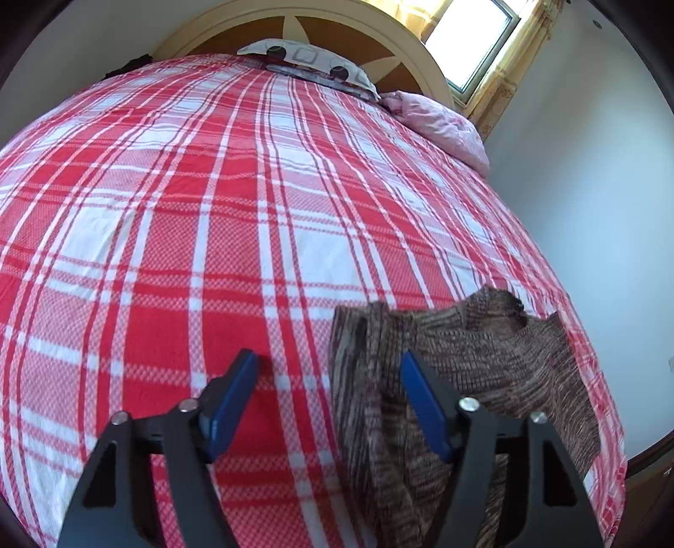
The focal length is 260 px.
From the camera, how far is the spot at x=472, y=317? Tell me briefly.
About 179 millimeters from the camera.

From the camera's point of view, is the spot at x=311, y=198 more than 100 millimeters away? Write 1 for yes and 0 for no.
1

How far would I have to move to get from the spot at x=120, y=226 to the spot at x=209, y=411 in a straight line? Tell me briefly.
approx 123 millimeters

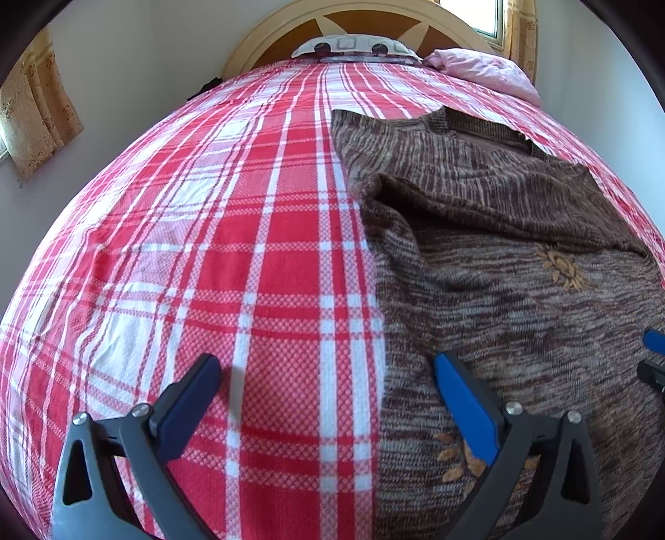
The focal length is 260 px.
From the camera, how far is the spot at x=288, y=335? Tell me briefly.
About 115 millimeters from the camera.

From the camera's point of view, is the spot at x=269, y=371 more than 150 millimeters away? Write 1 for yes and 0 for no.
0

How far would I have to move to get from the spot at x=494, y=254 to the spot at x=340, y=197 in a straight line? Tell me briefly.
approx 111 millimeters

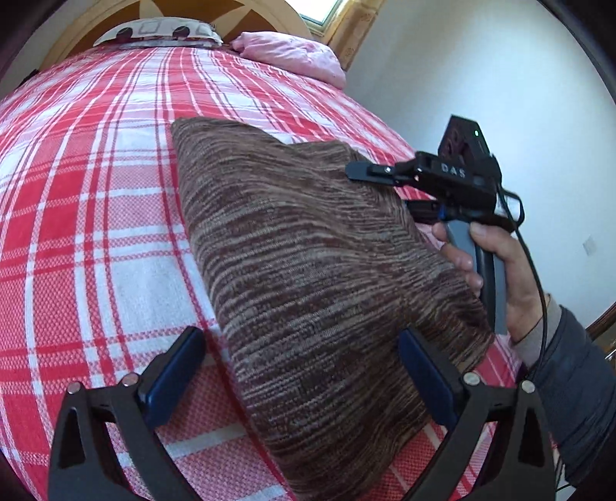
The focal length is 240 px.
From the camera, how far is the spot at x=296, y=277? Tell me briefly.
About 101 millimeters from the camera.

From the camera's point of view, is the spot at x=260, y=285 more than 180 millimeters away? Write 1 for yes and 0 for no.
0

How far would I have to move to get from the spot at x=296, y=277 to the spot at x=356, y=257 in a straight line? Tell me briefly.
approx 42 millimeters

